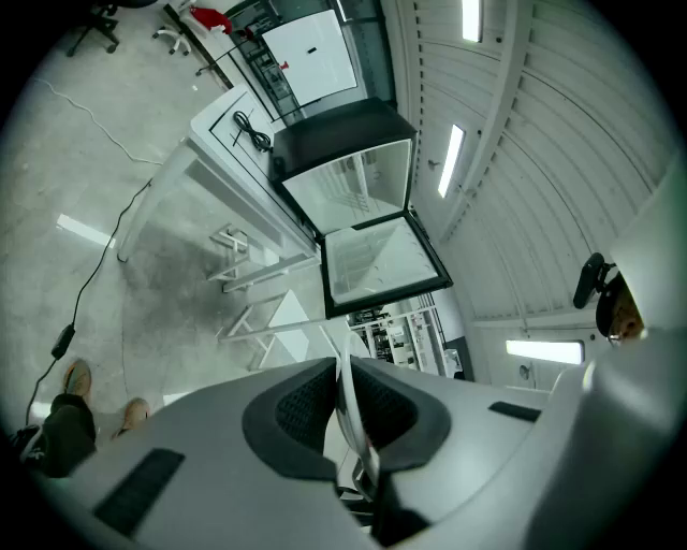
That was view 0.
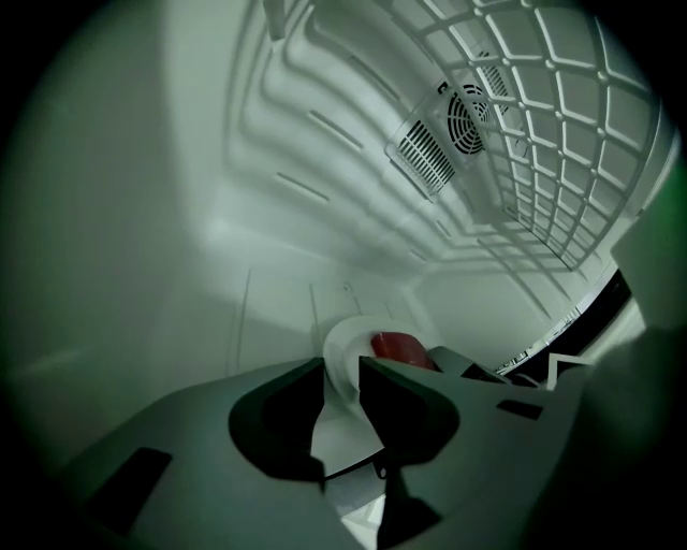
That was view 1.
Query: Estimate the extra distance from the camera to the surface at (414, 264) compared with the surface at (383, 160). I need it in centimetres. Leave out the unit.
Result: 13.1
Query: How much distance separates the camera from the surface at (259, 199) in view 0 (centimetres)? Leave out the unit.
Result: 40.5
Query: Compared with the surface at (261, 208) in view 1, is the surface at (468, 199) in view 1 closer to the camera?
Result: No
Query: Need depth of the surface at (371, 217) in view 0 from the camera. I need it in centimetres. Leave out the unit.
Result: 75.1
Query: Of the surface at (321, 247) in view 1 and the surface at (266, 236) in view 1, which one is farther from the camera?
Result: surface at (321, 247) in view 1
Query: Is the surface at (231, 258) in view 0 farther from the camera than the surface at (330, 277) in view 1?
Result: Yes
